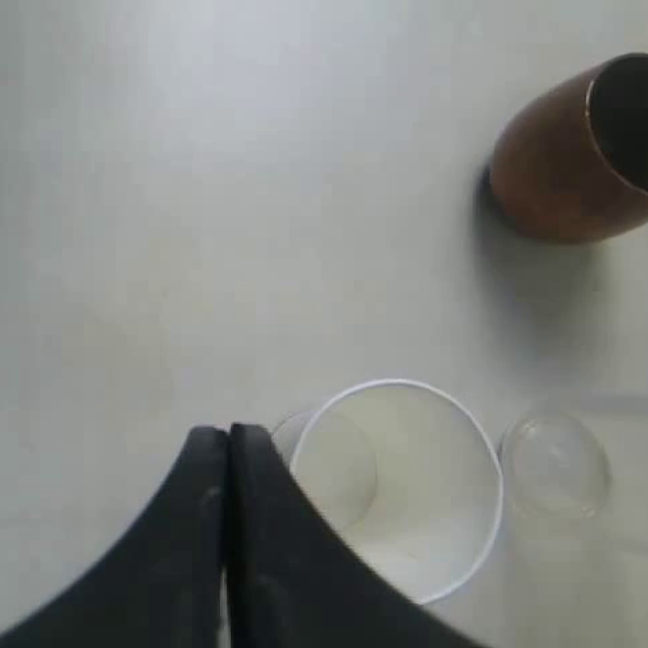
in the photo, does the reddish-brown wooden cup have to go down or up to get to the bottle?
down
Tell me if the reddish-brown wooden cup is on the left or right side of the fingertips as seen in the image.
right
which way to slide the bottle so it lines up with the gripper, left or right in the photo?
left
